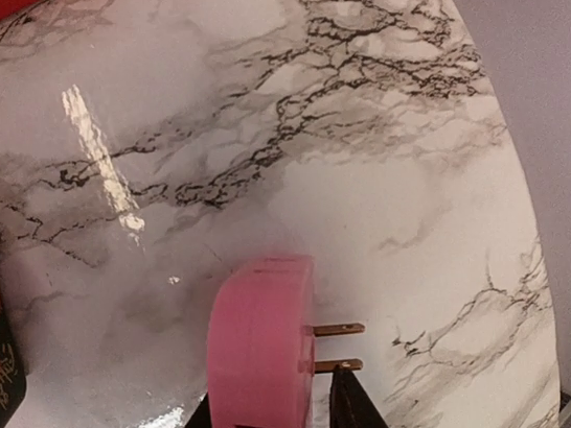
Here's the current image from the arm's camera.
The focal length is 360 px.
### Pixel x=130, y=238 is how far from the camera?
around 100mm

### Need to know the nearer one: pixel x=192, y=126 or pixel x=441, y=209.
pixel x=192, y=126

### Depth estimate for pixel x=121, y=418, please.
around 101mm

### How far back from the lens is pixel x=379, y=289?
around 123mm

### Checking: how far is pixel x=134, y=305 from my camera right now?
around 101mm

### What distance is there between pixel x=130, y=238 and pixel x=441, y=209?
around 110mm

